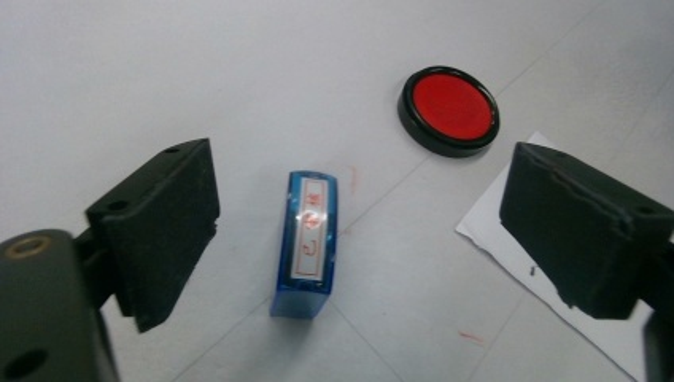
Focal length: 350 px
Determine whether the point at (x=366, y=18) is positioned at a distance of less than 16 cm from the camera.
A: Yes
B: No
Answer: B
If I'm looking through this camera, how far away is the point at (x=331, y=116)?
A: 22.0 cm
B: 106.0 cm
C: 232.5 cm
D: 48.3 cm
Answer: A
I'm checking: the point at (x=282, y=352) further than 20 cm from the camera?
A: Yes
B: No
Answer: B
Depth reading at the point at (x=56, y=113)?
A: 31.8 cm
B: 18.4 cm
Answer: B
